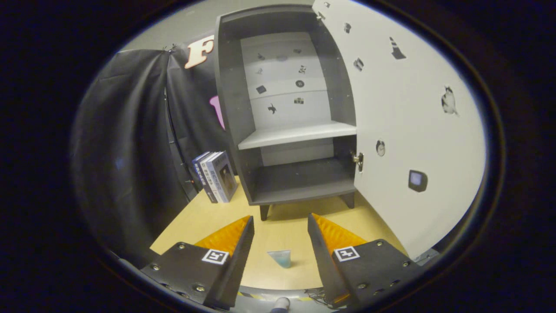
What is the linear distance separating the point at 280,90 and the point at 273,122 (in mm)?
53

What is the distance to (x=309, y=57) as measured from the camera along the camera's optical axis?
150 mm

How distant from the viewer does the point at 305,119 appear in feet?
0.62

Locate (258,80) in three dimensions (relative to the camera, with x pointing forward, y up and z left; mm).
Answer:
(166, 131, 32)

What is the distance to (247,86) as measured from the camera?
17.0cm

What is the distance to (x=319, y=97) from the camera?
17.5 centimetres

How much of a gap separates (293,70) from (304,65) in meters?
0.02

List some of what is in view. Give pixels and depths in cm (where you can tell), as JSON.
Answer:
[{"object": "dark grey cabinet", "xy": [286, 108], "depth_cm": 18.4}, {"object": "wooden table", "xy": [278, 235]}, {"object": "white shelf", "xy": [297, 134]}]

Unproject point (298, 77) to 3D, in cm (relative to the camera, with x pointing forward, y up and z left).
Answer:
(16.4, 13.5, -2.3)

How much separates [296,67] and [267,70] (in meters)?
0.04

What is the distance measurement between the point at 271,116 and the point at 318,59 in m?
0.13

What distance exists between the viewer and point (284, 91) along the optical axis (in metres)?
0.17

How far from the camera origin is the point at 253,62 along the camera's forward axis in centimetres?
15.4

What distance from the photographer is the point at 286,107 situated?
0.600 ft

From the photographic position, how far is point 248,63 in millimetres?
155
